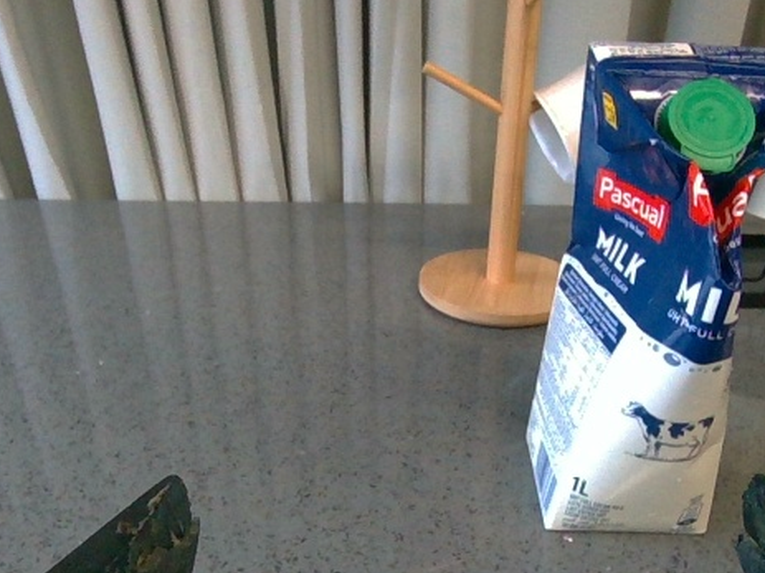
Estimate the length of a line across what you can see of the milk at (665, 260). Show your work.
Real size ~ 19.9 cm
Endpoints: (622, 528), (701, 46)
Size in pixels = sqrt((701 - 622)**2 + (528 - 46)**2) = 488 px
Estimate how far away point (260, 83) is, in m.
0.663
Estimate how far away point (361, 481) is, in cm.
33.2
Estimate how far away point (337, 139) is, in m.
0.709
